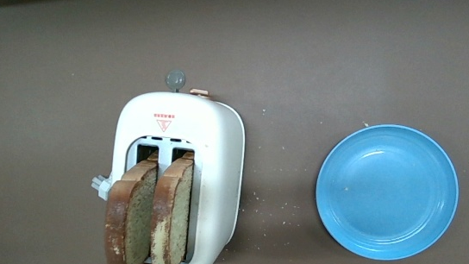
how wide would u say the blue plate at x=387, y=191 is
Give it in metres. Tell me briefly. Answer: The blue plate at x=387, y=191 is approximately 0.198 m in width.
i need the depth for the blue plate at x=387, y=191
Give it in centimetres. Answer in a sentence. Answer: The camera sees the blue plate at x=387, y=191 at a depth of 49.5 cm.
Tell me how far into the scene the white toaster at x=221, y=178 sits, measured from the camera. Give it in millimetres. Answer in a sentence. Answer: Along the camera's viewing axis, the white toaster at x=221, y=178 is 374 mm out.
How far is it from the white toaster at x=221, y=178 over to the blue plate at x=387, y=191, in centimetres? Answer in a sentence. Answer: As the crow flies, the white toaster at x=221, y=178 to the blue plate at x=387, y=191 is 26.7 cm.
